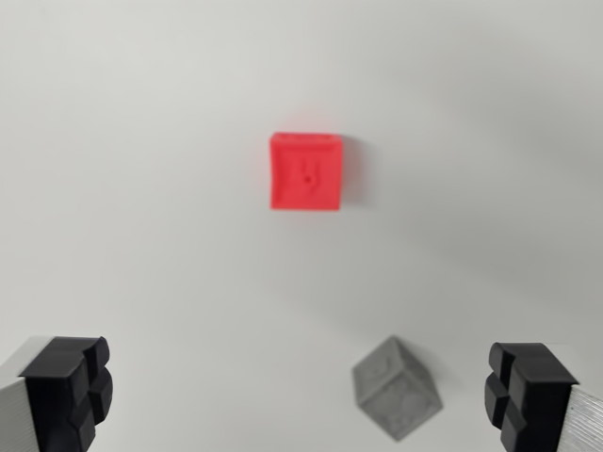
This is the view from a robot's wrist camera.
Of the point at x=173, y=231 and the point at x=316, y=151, the point at x=316, y=151 is higher.
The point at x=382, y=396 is 5 cm above the table.
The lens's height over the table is 41 cm.
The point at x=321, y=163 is 5 cm above the table.
